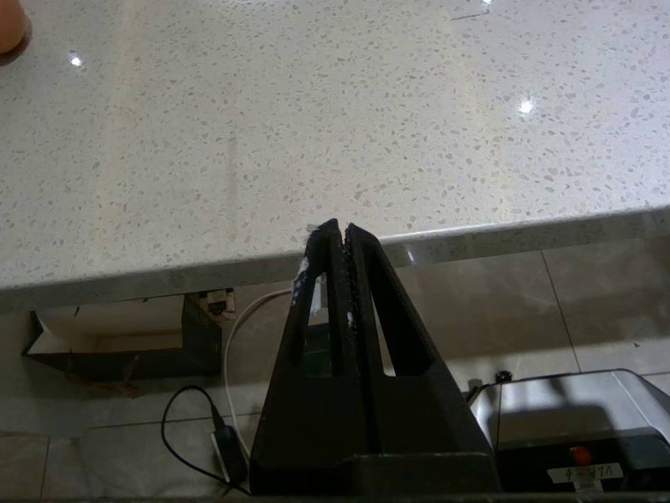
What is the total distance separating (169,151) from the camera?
0.274 meters

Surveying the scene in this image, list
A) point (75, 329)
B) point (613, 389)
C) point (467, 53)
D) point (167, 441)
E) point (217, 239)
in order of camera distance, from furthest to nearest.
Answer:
point (167, 441) > point (75, 329) > point (613, 389) > point (467, 53) > point (217, 239)

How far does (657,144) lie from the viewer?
256 millimetres

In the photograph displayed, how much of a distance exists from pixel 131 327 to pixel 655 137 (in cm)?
93.8

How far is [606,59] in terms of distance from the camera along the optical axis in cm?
28.2

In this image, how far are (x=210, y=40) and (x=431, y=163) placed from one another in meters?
0.181

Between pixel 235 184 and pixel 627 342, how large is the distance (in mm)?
1109

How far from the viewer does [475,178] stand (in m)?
0.254

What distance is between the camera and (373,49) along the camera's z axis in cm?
29.8

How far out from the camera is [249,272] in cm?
25.2

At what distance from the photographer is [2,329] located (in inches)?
32.56

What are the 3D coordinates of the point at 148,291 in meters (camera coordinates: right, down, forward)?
(-0.111, 0.024, 0.258)

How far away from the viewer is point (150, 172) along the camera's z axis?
0.269 m

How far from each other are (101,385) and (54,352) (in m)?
0.190

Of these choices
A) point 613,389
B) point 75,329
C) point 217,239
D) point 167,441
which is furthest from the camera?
point 167,441

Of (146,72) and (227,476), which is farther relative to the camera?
(227,476)

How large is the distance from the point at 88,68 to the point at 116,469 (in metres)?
1.040

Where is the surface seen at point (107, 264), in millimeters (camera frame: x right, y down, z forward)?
(-129, 7, 245)

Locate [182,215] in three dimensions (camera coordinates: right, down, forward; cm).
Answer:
(-8.8, -2.1, 25.5)

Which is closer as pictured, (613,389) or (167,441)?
(613,389)

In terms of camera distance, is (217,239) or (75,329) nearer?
(217,239)

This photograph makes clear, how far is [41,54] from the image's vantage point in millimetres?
318

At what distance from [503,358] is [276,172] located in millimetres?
949
